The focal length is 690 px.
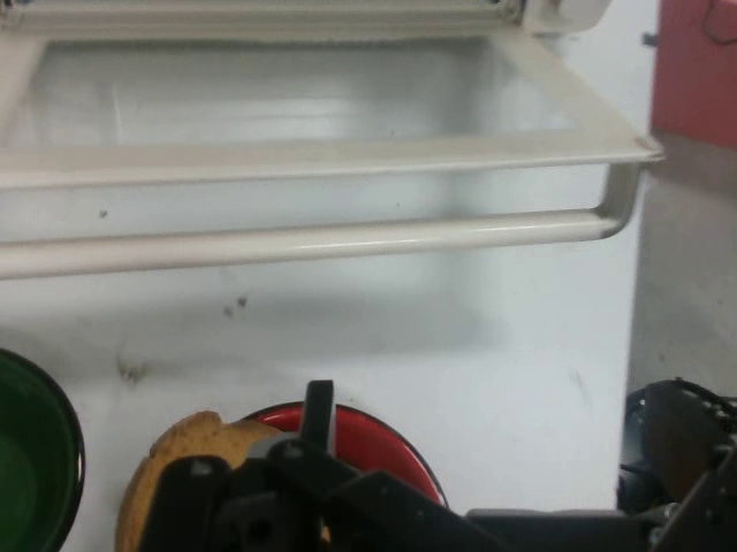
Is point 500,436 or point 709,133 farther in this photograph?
point 709,133

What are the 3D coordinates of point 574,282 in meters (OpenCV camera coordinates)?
(0.159, 0.006, 0.542)

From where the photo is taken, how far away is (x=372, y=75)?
23.68 inches

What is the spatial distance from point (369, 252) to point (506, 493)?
0.192 metres

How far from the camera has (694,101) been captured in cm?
130.7

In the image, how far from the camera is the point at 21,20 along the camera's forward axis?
0.519 metres

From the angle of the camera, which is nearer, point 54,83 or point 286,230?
point 286,230

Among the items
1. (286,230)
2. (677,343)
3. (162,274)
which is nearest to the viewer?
(286,230)

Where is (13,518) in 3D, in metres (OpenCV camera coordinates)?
(-0.210, 0.144, 0.415)

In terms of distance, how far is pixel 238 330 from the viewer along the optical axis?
1.610 feet

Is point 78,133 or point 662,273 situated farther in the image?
point 662,273

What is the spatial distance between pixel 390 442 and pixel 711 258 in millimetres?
1092

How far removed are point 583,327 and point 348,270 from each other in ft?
0.596

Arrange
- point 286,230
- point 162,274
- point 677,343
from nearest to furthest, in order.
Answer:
point 286,230 → point 162,274 → point 677,343

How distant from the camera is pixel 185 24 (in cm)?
53.9

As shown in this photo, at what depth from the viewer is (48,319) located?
0.477 meters

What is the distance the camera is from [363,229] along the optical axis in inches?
16.07

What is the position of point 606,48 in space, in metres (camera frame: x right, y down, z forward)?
(0.222, -0.213, 0.659)

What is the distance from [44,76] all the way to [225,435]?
0.349 m

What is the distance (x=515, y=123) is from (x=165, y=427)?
375mm

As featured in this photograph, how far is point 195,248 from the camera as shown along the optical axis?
0.390 meters

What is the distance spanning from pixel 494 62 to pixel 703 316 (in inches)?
33.09

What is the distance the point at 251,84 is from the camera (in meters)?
0.581
